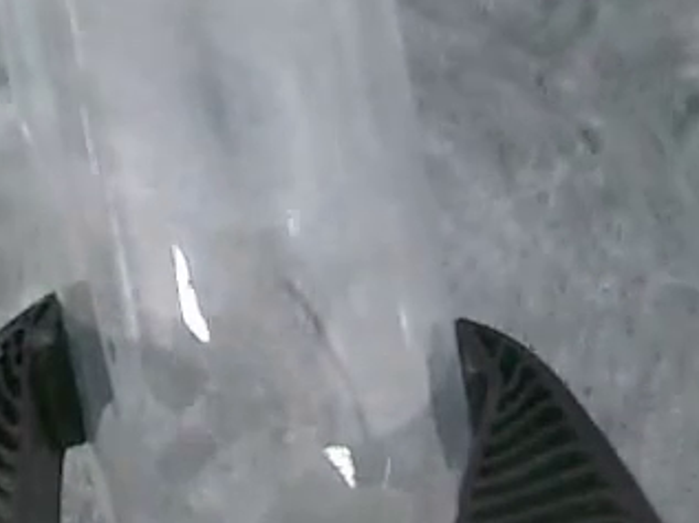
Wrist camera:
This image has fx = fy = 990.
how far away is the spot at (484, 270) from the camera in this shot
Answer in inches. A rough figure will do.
about 9 in
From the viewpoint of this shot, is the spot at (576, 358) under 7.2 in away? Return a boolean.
false
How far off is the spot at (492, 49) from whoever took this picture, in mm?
about 215 mm
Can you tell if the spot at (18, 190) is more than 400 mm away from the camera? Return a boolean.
false
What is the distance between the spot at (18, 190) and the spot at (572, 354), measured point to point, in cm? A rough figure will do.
about 13 cm
